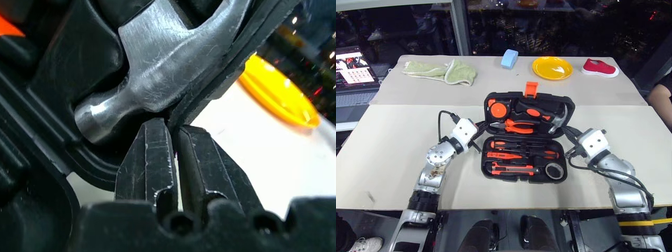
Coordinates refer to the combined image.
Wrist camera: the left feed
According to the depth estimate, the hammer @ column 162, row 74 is 10.7 centimeters from the camera.
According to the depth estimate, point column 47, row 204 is 11.9 centimeters from the camera.
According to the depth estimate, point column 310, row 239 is 5.5 centimeters from the camera.
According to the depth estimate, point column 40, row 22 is 13.1 centimeters from the camera.
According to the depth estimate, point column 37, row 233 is 11.2 centimeters from the camera.
